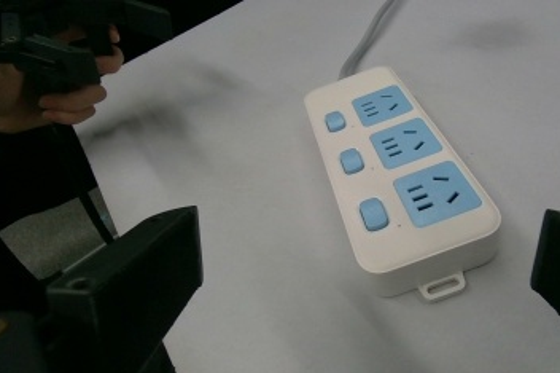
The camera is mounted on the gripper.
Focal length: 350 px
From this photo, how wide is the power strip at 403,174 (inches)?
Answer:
2.8 in.
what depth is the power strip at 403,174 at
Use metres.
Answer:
0.188 m.
